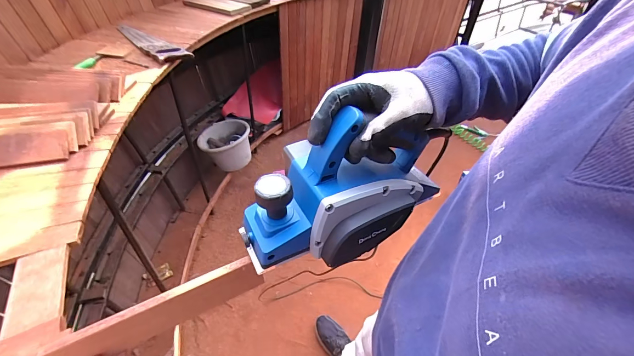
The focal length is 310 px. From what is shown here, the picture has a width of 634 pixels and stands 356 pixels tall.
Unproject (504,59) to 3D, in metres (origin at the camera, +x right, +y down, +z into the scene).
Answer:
(0.219, -0.139, 0.362)

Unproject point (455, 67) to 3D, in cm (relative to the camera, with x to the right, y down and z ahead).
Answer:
(15.0, -12.0, 33.4)

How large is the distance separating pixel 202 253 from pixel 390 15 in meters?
1.863

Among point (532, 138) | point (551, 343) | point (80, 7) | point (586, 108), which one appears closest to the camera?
point (551, 343)

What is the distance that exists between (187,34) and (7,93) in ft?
1.961

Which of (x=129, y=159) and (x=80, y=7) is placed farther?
(x=129, y=159)

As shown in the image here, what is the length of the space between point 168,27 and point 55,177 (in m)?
0.894

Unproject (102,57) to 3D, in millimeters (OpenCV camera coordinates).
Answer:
(-683, -384, 985)

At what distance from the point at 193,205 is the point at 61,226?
3.777ft

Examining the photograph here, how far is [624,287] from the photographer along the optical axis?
125mm

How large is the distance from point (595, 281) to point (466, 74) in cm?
25.5

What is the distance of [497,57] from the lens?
0.362 metres

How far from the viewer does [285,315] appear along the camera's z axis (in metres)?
1.257

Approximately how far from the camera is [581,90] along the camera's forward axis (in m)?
0.199

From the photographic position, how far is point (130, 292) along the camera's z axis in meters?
1.235

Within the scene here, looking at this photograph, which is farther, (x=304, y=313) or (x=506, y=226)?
(x=304, y=313)

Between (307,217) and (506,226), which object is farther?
(307,217)

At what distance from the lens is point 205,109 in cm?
179.0

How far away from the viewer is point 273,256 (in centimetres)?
34.9

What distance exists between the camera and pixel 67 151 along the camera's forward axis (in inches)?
25.08

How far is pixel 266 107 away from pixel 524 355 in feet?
6.111

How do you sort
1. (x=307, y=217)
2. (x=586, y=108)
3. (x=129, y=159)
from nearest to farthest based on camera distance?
(x=586, y=108) → (x=307, y=217) → (x=129, y=159)

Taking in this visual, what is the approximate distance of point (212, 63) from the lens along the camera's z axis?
71.98 inches
